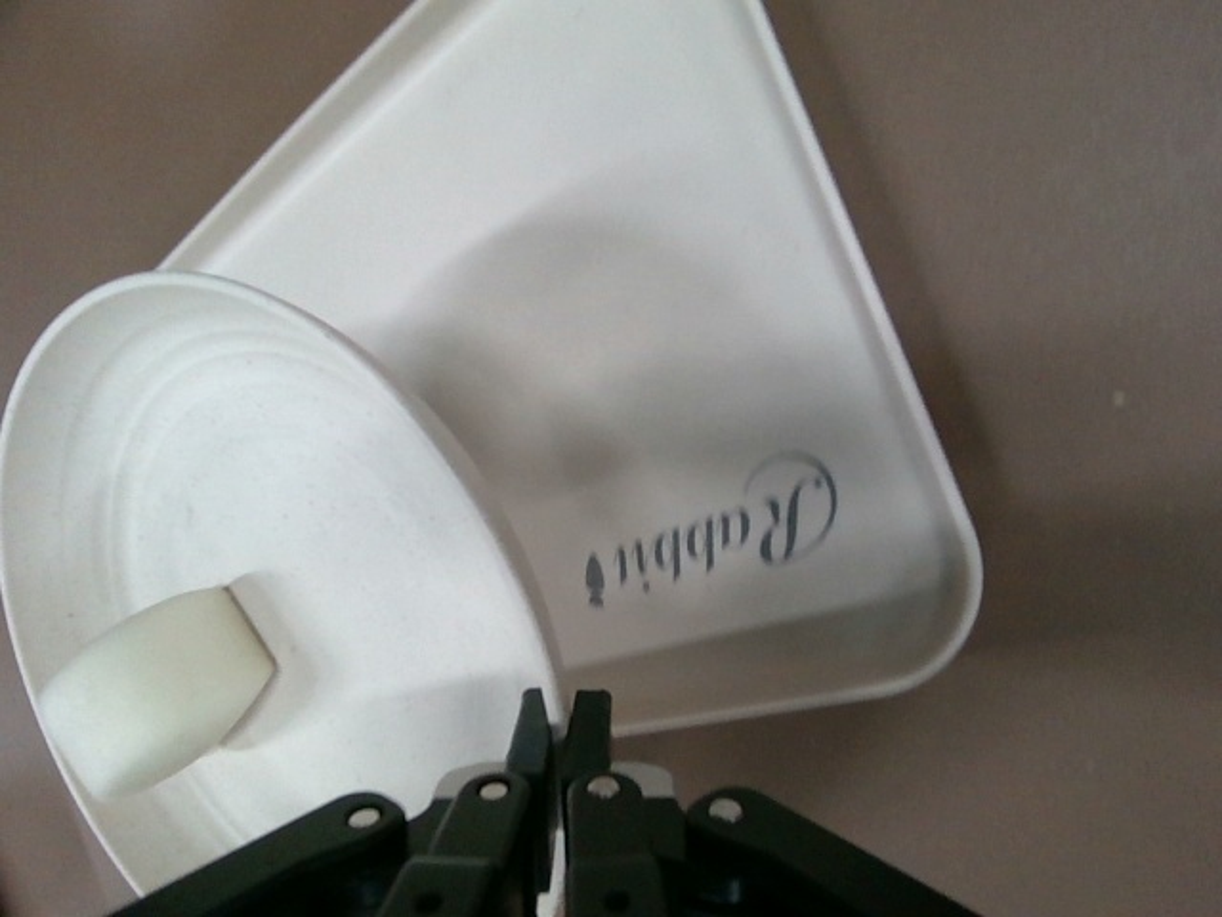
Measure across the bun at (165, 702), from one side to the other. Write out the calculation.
Real size: about 4.4 cm
Edges: (115, 625), (200, 757)
Apparent size = sqrt((200 - 115)^2 + (757 - 625)^2) = 157 px
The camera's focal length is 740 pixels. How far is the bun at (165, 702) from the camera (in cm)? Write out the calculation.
Depth = focal length * real size / apparent size = 740 * 4.4 / 157 = 20.7 cm
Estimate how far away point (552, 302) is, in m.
0.217
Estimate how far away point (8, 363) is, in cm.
41.0
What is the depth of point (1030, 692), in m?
0.178
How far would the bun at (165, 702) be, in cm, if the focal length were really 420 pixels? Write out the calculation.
Depth = focal length * real size / apparent size = 420 * 4.4 / 157 = 11.8 cm
